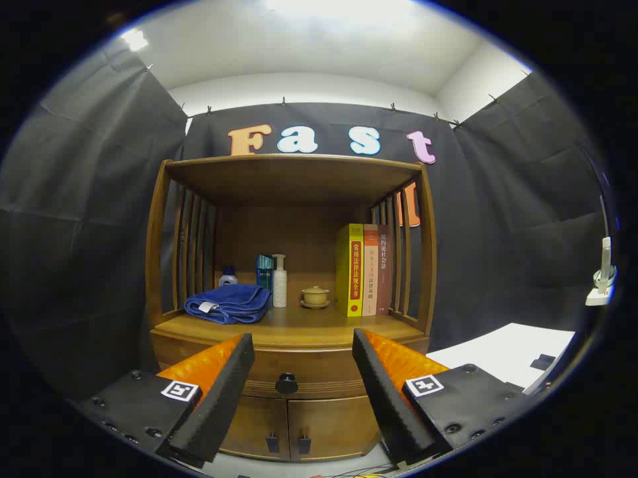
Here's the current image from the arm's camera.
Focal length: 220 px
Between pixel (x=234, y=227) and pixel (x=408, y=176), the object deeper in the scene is pixel (x=234, y=227).
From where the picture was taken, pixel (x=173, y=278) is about forty-three centimetres away.
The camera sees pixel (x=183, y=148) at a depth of one hundred one centimetres.
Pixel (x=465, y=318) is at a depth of ninety-eight centimetres.
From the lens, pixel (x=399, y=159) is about one hundred ten centimetres away.
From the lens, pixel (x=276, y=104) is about one hundred ten centimetres away.
